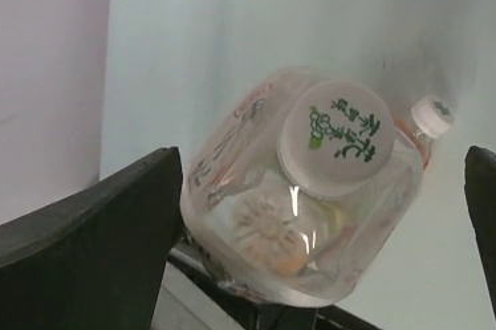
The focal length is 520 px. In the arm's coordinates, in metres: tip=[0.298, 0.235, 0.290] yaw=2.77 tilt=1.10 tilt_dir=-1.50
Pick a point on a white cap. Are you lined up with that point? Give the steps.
White cap: at (338, 133)
Going straight down, the gripper lands at: (321, 161)
Offset right in the picture ≈ 0.011 m
Offset up in the picture ≈ 0.008 m
Picture right, in the arm's axes = (cos(yaw), sin(yaw)) = (cos(2.77), sin(2.77)) = (-0.932, 0.363)
Picture up, in the arm's axes = (-sin(yaw), cos(yaw)) = (-0.363, -0.932)
Move = offset right · picture right + offset up · picture up = 0.011 · (-0.932, 0.363) + 0.008 · (-0.363, -0.932) = (-0.013, -0.003) m
Target = tip + move = (0.298, 0.235) + (-0.013, -0.003) = (0.285, 0.232) m
Length of the move = √((-0.013)² + (-0.003)²) = 0.013 m
Lined up (within 0.02 m)? 0.013 < 0.02, so yes
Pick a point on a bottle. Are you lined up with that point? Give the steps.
Bottle: at (307, 178)
Going straight down, the gripper lands at: (321, 161)
Offset right in the picture ≈ 0.003 m
Offset up in the picture ≈ -0.004 m
Picture right, in the arm's axes = (cos(yaw), sin(yaw)) = (cos(2.77), sin(2.77)) = (-0.932, 0.363)
Picture up, in the arm's axes = (-sin(yaw), cos(yaw)) = (-0.363, -0.932)
Move = offset right · picture right + offset up · picture up = 0.003 · (-0.932, 0.363) + (-0.004) · (-0.363, -0.932) = (-0.001, 0.005) m
Target = tip + move = (0.298, 0.235) + (-0.001, 0.005) = (0.297, 0.240) m
Length of the move = √((-0.001)² + 0.005²) = 0.005 m
Lined up (within 0.02 m)? 0.005 < 0.02, so yes
